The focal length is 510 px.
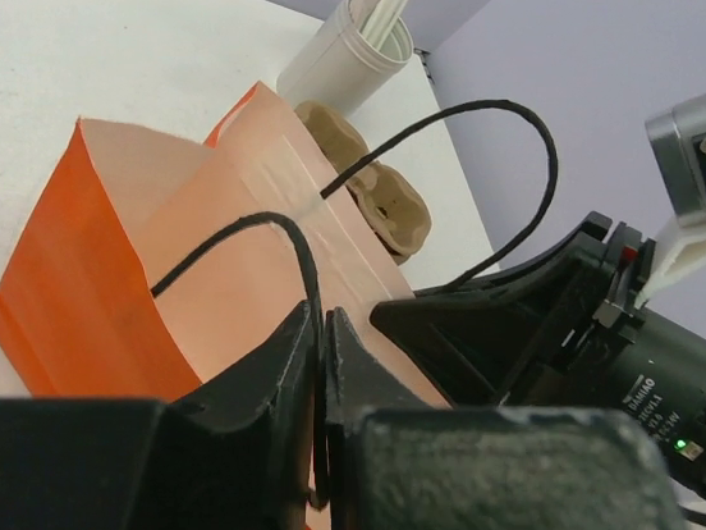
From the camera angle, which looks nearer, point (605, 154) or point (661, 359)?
point (661, 359)

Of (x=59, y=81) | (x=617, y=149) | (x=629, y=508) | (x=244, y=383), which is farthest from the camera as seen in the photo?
(x=617, y=149)

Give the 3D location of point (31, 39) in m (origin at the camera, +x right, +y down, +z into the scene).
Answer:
(-0.308, -0.216, 0.464)

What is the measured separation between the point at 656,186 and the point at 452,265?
30.7cm

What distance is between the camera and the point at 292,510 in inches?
2.95

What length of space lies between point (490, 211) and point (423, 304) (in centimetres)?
70.6

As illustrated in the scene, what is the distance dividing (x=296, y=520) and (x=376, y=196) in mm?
562

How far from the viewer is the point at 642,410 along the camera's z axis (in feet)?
0.647

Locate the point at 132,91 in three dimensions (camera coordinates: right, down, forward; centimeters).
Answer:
(-23.2, -18.2, 51.6)

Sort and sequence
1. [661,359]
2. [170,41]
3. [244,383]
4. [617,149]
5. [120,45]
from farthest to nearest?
[617,149], [170,41], [120,45], [661,359], [244,383]

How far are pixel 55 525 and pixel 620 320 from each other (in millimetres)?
188

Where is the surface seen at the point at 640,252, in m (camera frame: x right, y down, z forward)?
(0.114, -0.005, 0.202)

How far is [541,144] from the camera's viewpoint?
2.749ft

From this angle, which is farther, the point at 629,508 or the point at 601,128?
the point at 601,128

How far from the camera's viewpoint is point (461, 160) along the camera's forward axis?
3.126 feet

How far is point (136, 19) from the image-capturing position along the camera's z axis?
55.3 cm

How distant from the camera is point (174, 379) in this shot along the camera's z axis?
0.225 m

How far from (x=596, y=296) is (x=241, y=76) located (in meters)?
0.554

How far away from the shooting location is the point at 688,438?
0.192 m

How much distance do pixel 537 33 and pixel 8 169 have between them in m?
0.798

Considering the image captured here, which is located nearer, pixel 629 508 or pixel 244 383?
pixel 629 508

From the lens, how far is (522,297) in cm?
21.3

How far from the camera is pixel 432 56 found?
0.998m
